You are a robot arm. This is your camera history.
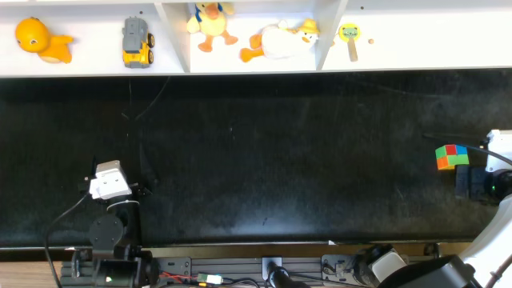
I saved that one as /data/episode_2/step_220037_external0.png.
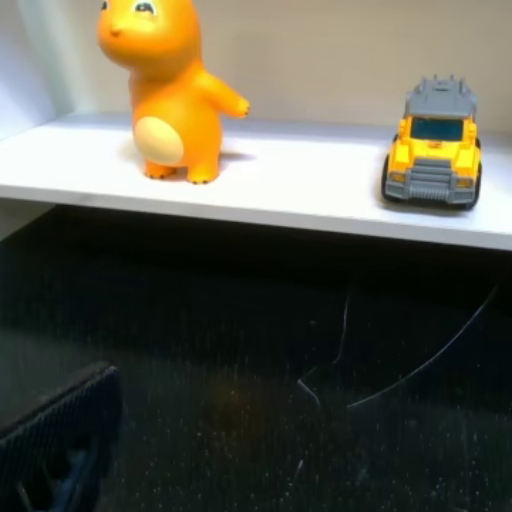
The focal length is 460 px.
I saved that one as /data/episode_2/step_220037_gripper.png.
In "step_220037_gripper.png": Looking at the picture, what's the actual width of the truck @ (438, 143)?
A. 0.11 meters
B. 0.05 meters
B

